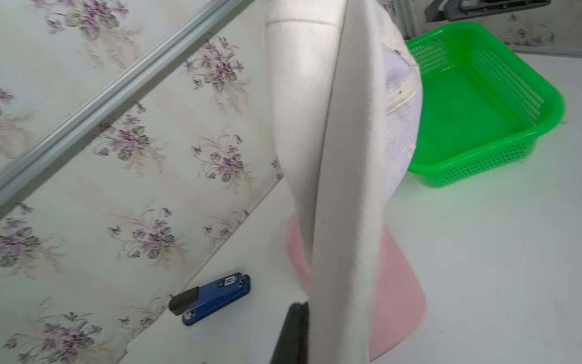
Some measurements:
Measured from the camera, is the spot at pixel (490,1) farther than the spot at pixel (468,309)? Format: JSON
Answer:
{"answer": false}
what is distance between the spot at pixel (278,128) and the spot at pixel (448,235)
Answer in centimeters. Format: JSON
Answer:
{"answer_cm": 48.4}
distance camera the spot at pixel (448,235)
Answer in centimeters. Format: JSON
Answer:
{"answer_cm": 49.9}
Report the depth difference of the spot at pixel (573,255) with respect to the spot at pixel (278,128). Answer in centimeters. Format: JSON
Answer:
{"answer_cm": 29.2}
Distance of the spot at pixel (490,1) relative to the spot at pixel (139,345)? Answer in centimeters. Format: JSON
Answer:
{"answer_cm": 82.1}
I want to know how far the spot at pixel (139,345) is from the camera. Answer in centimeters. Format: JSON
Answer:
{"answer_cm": 70.5}
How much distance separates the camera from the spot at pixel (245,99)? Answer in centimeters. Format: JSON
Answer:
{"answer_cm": 70.1}
